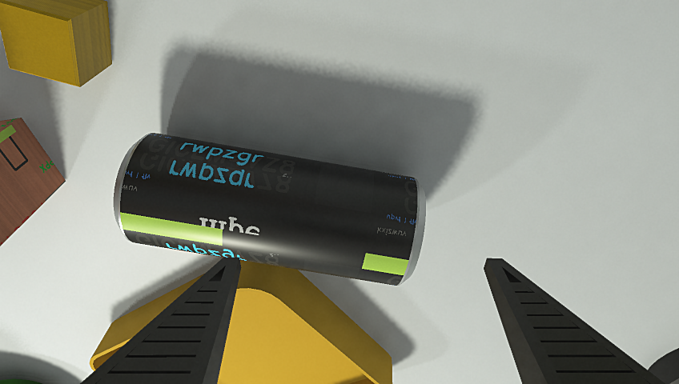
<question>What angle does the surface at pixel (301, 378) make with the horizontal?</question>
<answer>around 0 degrees</answer>
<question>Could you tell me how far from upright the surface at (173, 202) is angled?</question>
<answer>around 59 degrees</answer>
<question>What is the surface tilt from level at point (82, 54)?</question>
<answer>around 90 degrees</answer>
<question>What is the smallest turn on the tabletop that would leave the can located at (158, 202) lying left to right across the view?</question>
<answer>around 9 degrees</answer>
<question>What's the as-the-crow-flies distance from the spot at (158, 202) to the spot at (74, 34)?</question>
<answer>around 7.0 centimeters</answer>
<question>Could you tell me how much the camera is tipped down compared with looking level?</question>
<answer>around 52 degrees</answer>
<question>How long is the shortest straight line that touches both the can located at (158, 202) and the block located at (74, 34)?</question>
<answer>around 3.0 centimeters</answer>
